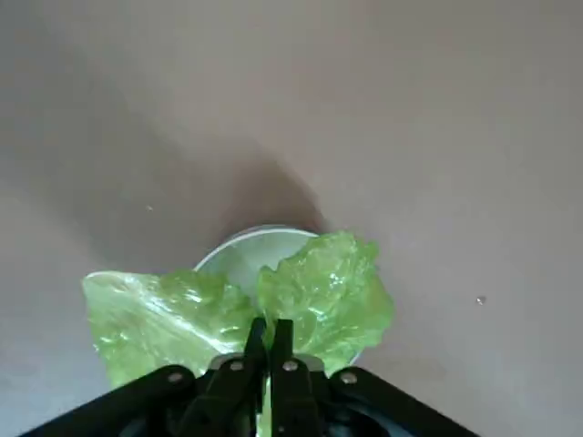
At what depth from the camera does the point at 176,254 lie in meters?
0.24

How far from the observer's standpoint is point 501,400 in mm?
319

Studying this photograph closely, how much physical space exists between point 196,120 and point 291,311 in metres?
0.13

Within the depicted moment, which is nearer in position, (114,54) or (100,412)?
(100,412)

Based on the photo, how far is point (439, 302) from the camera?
0.909ft

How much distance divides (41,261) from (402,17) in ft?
0.89

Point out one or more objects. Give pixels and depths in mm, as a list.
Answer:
- ruffled light green lettuce [328, 295]: 154 mm

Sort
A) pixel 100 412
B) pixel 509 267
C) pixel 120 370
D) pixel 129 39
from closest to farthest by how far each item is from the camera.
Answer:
pixel 100 412
pixel 120 370
pixel 129 39
pixel 509 267

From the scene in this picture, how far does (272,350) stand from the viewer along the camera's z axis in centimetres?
12.5

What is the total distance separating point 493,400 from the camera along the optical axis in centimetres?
31.7

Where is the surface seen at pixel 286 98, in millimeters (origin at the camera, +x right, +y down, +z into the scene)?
(-4, -76, 216)

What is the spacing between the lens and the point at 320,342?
15.2 centimetres

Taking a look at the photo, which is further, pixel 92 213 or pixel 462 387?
pixel 462 387

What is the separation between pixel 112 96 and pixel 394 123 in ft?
0.57

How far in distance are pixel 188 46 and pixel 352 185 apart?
0.429 feet

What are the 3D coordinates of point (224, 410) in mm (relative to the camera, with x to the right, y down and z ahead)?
(-16, 43, 82)

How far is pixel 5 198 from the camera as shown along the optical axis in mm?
211

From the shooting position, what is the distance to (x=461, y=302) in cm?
28.0
